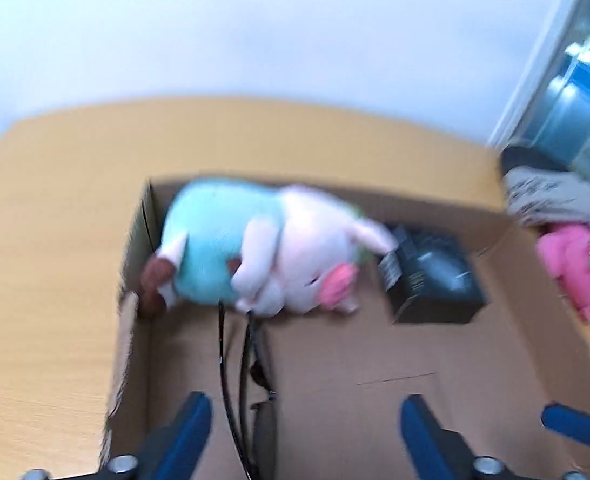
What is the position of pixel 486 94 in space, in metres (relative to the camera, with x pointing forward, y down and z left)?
(0.780, -0.449, -0.532)

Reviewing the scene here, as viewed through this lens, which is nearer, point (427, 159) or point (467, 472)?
point (467, 472)

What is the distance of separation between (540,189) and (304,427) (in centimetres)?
62.3

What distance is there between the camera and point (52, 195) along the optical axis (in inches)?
14.50

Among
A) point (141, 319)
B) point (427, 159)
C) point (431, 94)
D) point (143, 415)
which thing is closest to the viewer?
point (143, 415)

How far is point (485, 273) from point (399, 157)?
0.961 ft

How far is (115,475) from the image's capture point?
5.7cm

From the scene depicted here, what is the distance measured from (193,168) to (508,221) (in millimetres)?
437

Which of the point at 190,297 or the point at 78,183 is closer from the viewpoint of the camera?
the point at 190,297

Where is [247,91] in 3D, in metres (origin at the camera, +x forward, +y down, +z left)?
(0.721, -0.351, 0.110)

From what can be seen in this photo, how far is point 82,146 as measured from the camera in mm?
466

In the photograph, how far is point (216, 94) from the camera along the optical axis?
680 millimetres

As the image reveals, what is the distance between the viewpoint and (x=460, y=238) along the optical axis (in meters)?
0.405

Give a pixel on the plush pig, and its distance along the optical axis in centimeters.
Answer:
(265, 263), 24.0 centimeters

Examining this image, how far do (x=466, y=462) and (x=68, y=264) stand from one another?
0.365m

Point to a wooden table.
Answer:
(6, 312)

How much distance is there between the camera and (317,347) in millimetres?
278

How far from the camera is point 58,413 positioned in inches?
7.34

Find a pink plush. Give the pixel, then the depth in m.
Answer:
[583,280], 0.388 m

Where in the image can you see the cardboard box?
[411, 366]

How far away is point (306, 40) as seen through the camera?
2.129 ft
